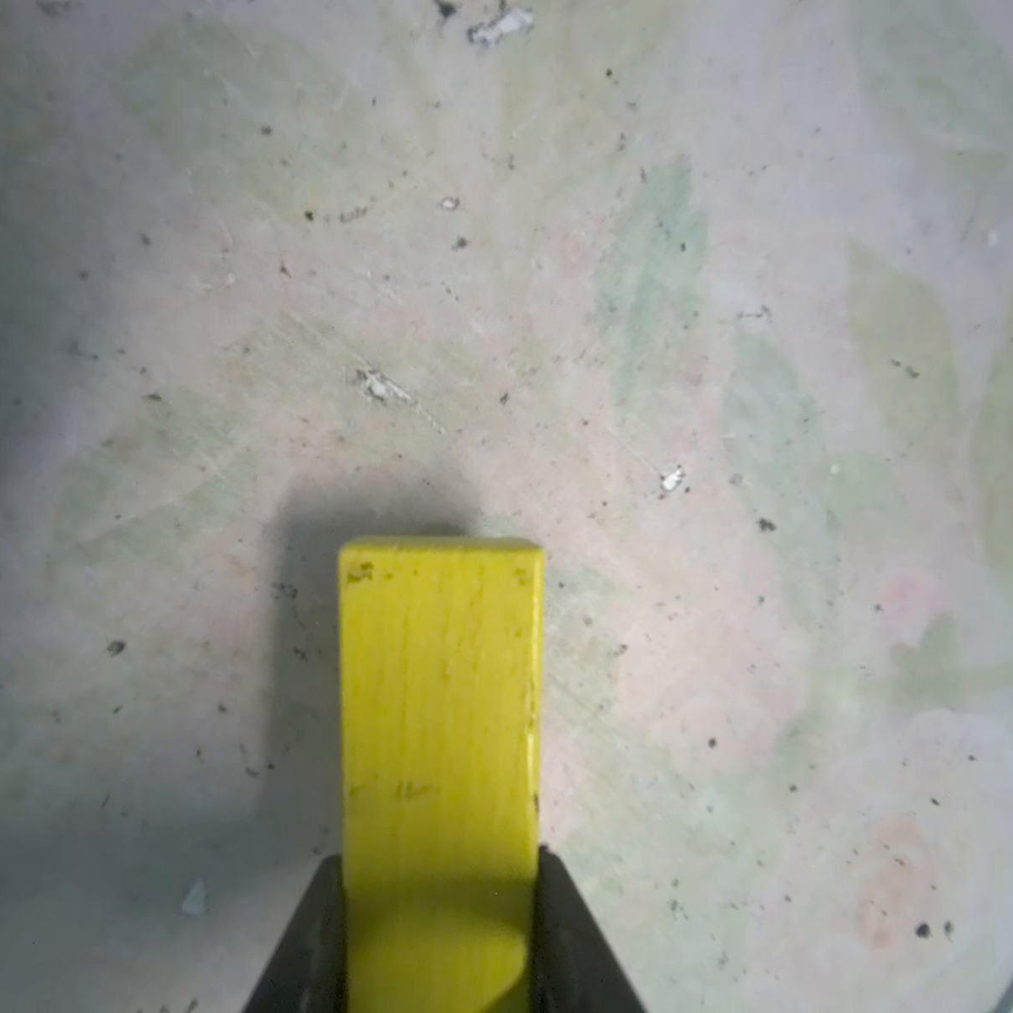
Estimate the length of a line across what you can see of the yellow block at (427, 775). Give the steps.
Real size ≈ 2.5 cm
Endpoints: (343, 775), (537, 775)
Size in pixels = 537 - 343 = 194 px
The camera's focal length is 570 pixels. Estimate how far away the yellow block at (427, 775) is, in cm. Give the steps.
Distance from the camera = focal length · real size / size in pixels = 570 · 2.5 / 194 = 7.3 cm
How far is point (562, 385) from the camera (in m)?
0.100
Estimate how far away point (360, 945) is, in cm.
7.6
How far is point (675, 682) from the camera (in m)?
0.111
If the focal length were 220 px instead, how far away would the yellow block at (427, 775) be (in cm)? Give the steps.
Distance from the camera = focal length · real size / size in pixels = 220 · 2.5 / 194 = 2.8 cm
